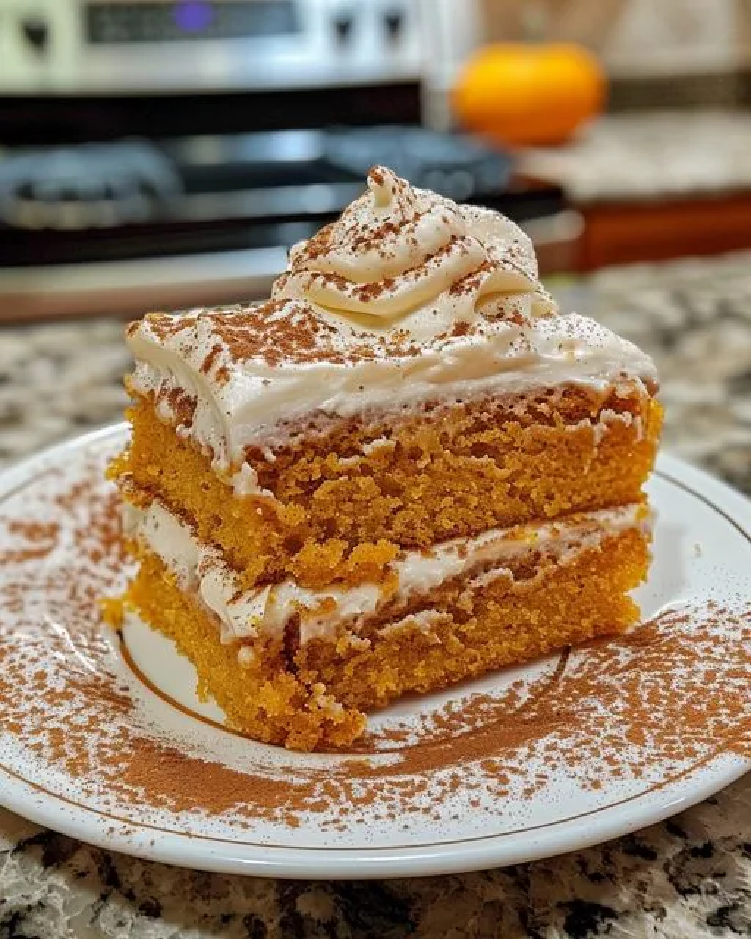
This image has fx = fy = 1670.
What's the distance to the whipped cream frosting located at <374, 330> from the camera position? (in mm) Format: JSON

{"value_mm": 306}

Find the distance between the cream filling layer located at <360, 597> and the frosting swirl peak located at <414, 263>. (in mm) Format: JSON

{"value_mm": 63}

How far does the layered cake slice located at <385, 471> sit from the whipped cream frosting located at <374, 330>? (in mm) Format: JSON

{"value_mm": 26}

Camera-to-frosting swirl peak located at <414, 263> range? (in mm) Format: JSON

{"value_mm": 312}

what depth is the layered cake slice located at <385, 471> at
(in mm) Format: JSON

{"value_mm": 303}

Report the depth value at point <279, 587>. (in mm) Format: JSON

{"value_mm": 297}

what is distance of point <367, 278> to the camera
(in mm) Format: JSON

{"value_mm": 311}

